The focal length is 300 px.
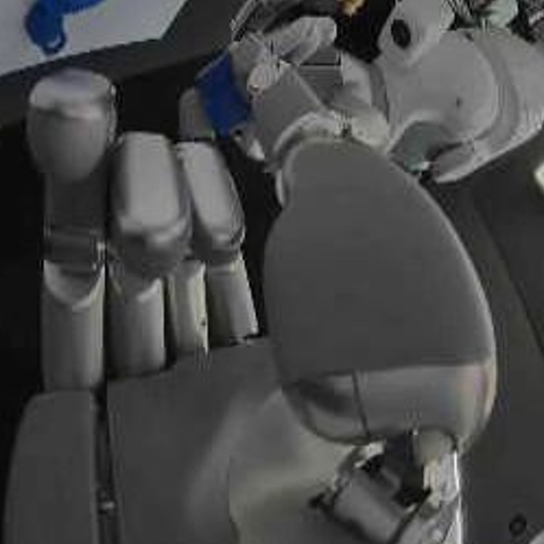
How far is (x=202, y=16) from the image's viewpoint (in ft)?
0.969

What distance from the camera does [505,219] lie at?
6.162 feet

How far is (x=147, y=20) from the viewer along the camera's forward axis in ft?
0.664

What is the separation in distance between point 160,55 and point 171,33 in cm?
3.8

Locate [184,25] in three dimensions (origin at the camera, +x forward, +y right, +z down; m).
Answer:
(0.279, -0.104, -0.228)

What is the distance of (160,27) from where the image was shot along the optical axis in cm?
23.1

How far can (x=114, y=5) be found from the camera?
5.95 inches

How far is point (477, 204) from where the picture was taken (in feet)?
6.948

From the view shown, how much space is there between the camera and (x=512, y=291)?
67.39 inches

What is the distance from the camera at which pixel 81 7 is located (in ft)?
0.345

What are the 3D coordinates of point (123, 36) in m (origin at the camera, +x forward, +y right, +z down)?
(0.193, -0.129, -0.156)

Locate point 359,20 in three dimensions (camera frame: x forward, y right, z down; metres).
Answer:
(2.003, 0.779, -1.644)

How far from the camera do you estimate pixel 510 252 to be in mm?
1794
